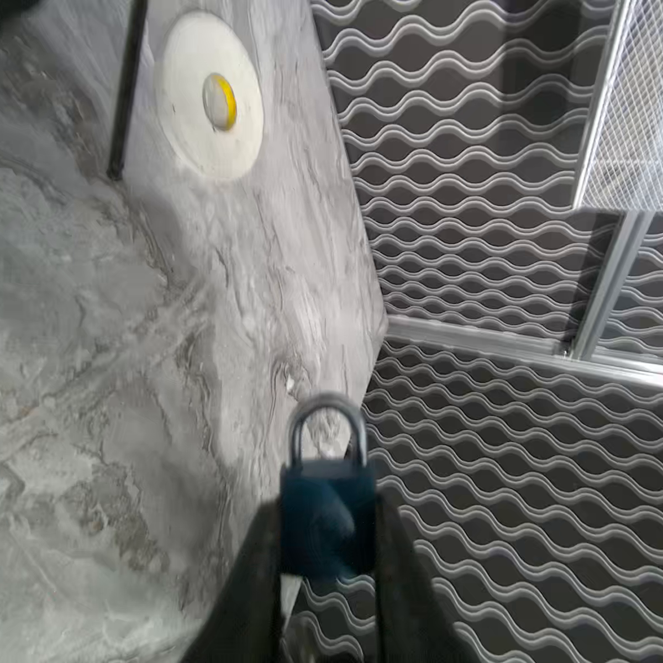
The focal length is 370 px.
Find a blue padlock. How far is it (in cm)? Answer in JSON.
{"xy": [326, 489], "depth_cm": 8.8}
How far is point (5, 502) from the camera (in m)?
0.225
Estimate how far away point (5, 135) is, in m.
0.201
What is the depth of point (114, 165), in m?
0.253
